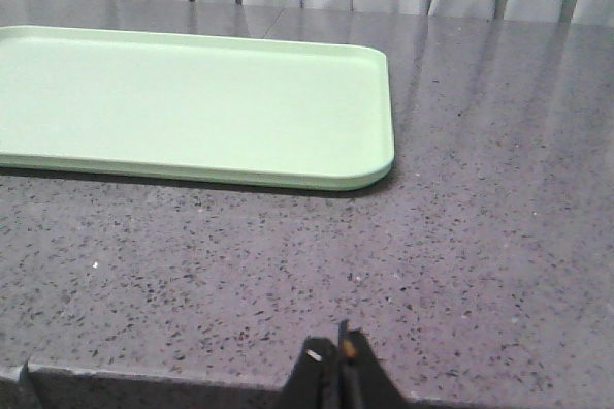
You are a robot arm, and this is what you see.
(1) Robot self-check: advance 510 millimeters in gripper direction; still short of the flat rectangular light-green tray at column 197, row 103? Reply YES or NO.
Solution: NO.
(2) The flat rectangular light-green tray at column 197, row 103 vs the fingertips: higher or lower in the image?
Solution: Higher.
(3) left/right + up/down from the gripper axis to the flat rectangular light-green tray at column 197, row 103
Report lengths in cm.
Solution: 10.1 centimeters to the left and 3.0 centimeters up.
